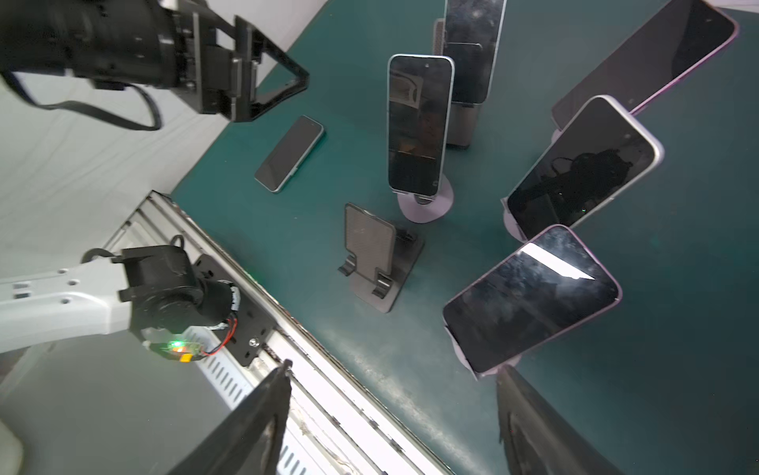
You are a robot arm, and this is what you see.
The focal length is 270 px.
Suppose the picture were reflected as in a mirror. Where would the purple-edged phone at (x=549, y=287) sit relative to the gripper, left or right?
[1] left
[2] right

[1]

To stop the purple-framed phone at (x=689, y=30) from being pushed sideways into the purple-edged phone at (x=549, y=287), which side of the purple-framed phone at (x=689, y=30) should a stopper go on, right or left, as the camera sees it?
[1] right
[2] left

[2]

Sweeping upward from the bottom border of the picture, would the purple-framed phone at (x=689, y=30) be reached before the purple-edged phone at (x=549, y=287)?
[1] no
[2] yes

[1]

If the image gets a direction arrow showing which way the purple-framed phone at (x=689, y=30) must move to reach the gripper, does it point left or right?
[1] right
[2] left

[2]

